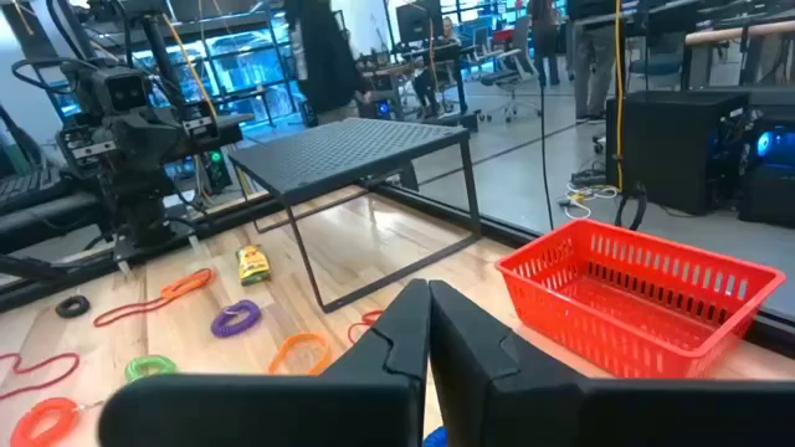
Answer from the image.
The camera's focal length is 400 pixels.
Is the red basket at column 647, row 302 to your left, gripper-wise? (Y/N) N
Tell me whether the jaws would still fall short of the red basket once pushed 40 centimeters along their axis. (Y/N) N
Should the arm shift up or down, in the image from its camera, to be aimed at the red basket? down
